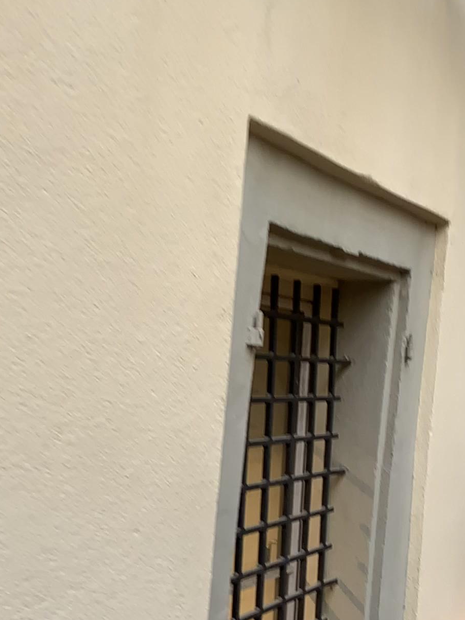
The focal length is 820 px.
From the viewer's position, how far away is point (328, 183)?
1.90m

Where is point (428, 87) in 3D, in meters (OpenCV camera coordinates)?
(0.54, -0.61, 2.31)

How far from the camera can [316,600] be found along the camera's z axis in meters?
2.35

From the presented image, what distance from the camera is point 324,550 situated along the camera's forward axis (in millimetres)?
2357

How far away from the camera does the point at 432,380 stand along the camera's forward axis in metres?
2.53

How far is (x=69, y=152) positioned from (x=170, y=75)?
0.89ft

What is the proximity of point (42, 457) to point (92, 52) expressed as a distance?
55cm

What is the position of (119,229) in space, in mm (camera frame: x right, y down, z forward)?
(-164, -116, 1207)

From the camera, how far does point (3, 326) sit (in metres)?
1.02

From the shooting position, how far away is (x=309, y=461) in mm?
2286

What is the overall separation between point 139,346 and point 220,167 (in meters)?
0.37

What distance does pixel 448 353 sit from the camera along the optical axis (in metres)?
2.57

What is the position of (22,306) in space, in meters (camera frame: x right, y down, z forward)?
(-0.27, 0.00, 1.05)

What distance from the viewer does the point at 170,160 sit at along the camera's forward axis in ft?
4.29

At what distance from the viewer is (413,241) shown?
238 centimetres

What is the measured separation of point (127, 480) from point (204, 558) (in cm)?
30
